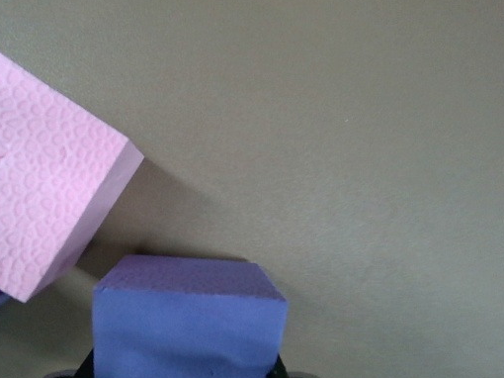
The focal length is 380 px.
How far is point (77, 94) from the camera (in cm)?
17.0
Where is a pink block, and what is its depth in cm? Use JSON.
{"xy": [8, 175], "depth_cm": 11.2}
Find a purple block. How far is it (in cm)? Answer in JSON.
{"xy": [189, 329], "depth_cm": 12.0}
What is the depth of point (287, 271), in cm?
18.6
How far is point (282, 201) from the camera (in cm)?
18.3
